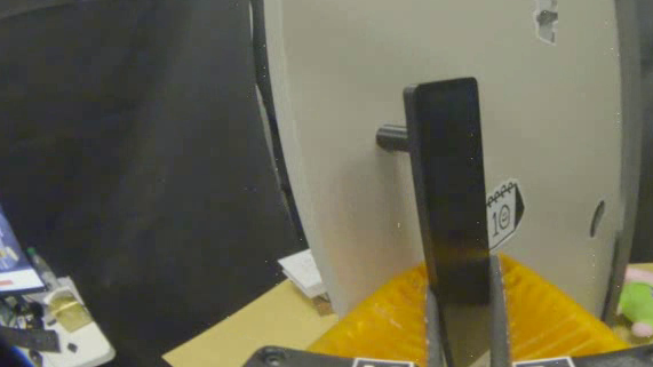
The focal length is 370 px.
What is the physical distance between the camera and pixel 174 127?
3.874ft

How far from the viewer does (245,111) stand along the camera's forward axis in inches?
49.86

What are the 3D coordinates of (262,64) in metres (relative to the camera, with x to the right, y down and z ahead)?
(-0.246, -0.455, 1.251)

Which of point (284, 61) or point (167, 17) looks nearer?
point (284, 61)

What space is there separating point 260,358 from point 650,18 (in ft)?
3.213

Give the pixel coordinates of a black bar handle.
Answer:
[448, 201]

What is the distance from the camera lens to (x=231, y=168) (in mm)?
1272

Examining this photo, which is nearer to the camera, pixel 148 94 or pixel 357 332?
pixel 357 332

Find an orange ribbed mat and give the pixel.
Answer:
(540,317)

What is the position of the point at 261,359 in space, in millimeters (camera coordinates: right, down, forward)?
(-21, 52, 88)

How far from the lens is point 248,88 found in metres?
1.258

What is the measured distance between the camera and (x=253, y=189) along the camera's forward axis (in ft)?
4.330

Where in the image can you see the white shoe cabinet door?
[403, 78]

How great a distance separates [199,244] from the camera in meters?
1.277

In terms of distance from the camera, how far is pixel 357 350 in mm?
101

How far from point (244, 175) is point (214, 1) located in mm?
689

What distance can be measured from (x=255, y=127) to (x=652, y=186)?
124.1 centimetres

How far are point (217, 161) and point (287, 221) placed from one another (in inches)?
13.99

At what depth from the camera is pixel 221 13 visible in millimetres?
1159
